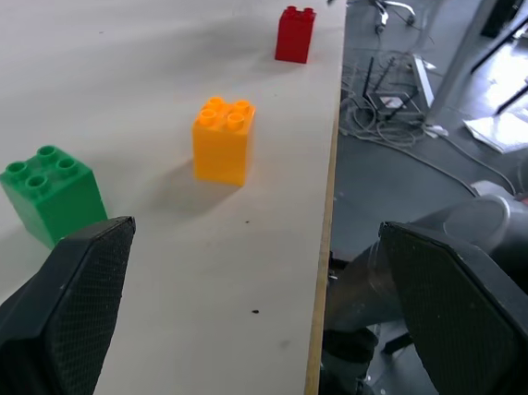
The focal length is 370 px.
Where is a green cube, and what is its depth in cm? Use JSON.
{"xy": [52, 192], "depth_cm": 16.5}
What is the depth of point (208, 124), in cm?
20.4
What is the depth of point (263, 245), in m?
0.183
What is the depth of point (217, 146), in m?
0.208
